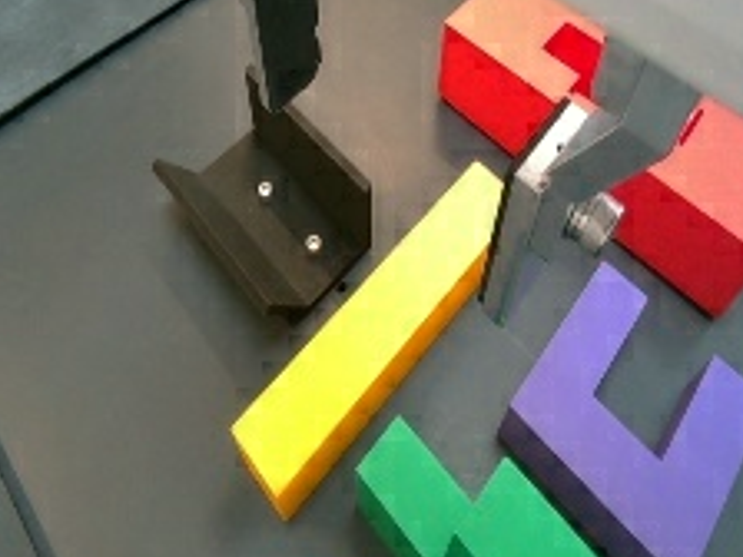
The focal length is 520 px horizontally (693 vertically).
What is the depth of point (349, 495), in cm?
28.3
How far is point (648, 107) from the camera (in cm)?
9.0
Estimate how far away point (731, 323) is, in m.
0.33
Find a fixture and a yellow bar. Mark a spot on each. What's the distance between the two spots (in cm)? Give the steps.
Fixture: at (270, 217), depth ≈ 35.6 cm
Yellow bar: at (369, 343), depth ≈ 28.1 cm
Offset across the image ≈ 8.9 cm
Depth offset = 35.6 − 28.1 = 7.5 cm
Total distance = √(offset across the image² + depth offset²) = √(8.9² + 7.5²) = 11.6 cm
